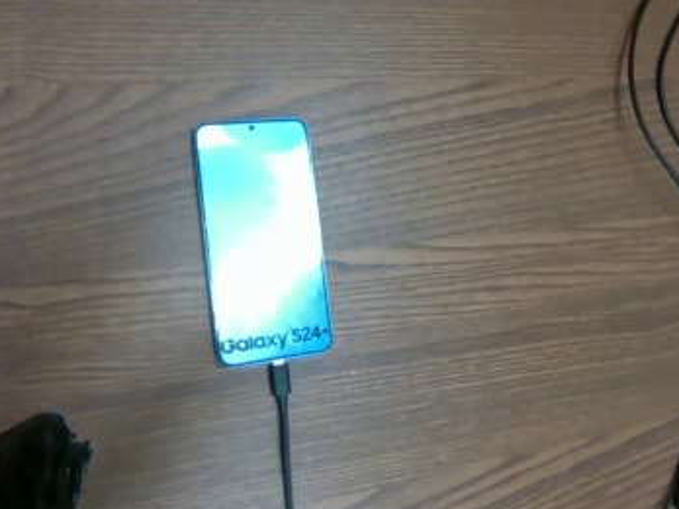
From where the camera is, is pixel (664, 138) the more distant one compared to pixel (98, 24)?
yes

how far pixel (257, 335) from pixel (560, 278)
Measure in metres. Leave out the unit.
0.237

the depth at pixel (427, 92), in metres? Leave out the unit.
0.464

